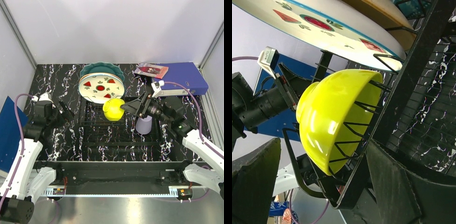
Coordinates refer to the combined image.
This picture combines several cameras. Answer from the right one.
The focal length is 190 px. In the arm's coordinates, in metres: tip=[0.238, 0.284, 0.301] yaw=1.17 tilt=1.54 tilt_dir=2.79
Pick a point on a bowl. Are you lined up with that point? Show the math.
Bowl: pixel (336, 120)
Spot straight below the gripper: (331, 144)
Gap right in the image ~ 0.012 m
Gap up in the image ~ 0.016 m
Image right, in the arm's axes = (cos(yaw), sin(yaw)) = (cos(1.17), sin(1.17)) = (0.390, 0.921)
Image up, in the arm's axes = (-sin(yaw), cos(yaw)) = (-0.921, 0.390)
Move = gap right * image right + gap up * image up = 0.012 * (0.390, 0.921) + 0.016 * (-0.921, 0.390) = (-0.010, 0.017) m
New position = tip + move = (0.238, 0.284) + (-0.010, 0.017) = (0.228, 0.301) m
Distance to move = sqrt((-0.010)**2 + 0.017**2) = 0.01972 m
Lined up (within 0.02 m)? 0.01972 < 0.02, so yes
